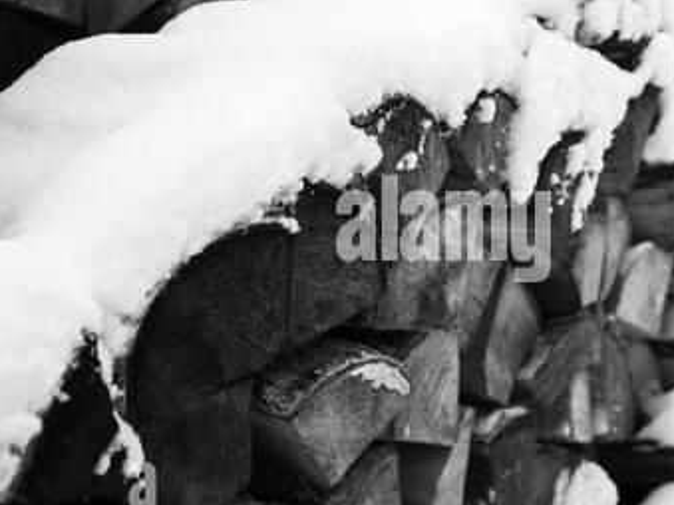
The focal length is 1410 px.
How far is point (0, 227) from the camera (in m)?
0.967
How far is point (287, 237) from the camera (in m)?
0.995
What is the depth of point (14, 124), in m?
1.069
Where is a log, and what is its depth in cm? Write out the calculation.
Location: (245, 309)
Opposite edges: (128, 392), (344, 219)
Apparent span = sqrt((344 - 128)**2 + (392 - 219)**2) = 277 px
Physical span ~ 19.2 cm
Distance = focal length * physical span / apparent span = 1410 * 19.2 / 277 = 97.7 cm
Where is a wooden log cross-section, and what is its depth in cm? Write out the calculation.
Location: (325, 410)
Opposite edges: (255, 474), (386, 356)
Apparent span = sqrt((386 - 255)**2 + (474 - 356)**2) = 176 px
Physical span ~ 13.5 cm
Distance = focal length * physical span / apparent span = 1410 * 13.5 / 176 = 108.2 cm
